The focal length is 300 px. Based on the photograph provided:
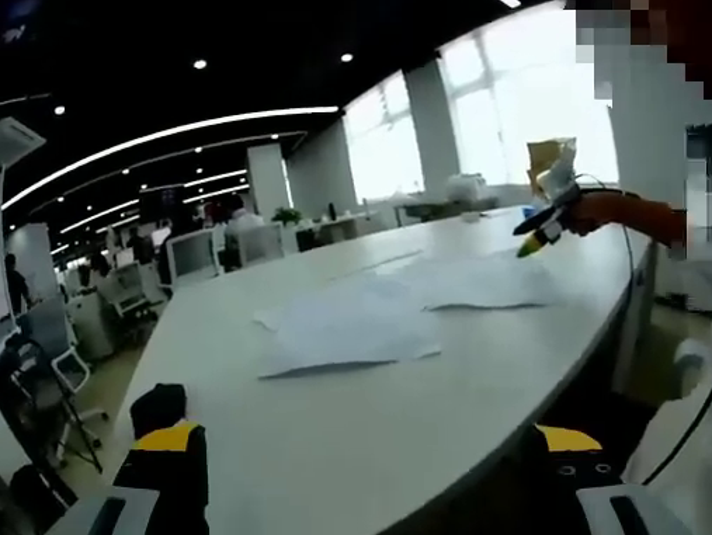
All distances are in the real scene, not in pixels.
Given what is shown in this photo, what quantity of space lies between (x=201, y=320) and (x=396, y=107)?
13.215 ft

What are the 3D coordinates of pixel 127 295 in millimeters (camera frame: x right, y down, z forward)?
(-2725, 265, 2728)

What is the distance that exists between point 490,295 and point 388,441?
312 mm

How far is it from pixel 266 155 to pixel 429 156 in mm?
3778

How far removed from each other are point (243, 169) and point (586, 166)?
650.7 centimetres

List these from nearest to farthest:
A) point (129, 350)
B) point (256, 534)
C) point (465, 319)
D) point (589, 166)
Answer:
point (256, 534), point (465, 319), point (589, 166), point (129, 350)

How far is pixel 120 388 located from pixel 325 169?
17.201ft

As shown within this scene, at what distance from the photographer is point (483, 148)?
274.6 cm

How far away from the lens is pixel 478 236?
0.933m

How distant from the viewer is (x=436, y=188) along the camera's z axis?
3.468 meters

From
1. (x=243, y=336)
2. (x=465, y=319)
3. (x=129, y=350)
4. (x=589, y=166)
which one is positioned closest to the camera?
(x=465, y=319)

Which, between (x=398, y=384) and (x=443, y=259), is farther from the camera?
(x=443, y=259)

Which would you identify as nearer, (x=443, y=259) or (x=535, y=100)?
(x=443, y=259)

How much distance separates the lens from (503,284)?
1.522 feet

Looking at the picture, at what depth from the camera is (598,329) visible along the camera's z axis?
0.846 ft

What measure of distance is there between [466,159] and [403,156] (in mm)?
1111

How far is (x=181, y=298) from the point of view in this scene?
0.824 m

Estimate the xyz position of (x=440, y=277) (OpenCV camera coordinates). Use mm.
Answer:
(165, 18, 564)

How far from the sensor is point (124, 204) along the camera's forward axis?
509.1 centimetres

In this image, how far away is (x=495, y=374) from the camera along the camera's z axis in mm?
242

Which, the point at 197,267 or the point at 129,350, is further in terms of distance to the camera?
the point at 129,350

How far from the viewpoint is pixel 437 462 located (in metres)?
0.161

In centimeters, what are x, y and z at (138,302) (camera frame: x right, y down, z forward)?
(-259.5, 35.5, 280.3)
